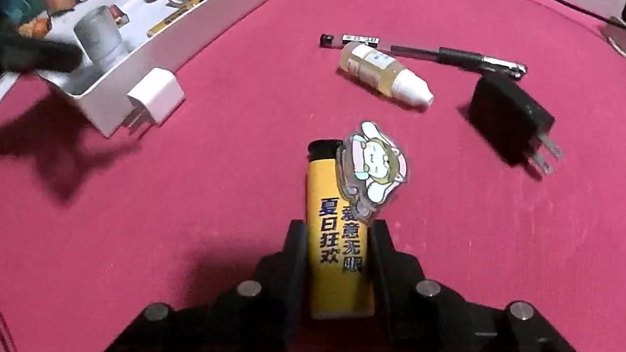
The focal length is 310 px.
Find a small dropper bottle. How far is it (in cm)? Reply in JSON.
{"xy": [382, 70], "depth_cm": 16.9}
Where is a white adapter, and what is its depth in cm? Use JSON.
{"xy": [156, 100], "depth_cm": 17.0}
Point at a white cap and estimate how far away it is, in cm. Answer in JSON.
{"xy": [98, 37], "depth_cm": 18.6}
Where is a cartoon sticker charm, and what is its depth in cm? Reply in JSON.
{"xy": [374, 166], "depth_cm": 12.6}
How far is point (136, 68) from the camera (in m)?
0.177
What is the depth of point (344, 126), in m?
0.168
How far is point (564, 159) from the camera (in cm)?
14.2
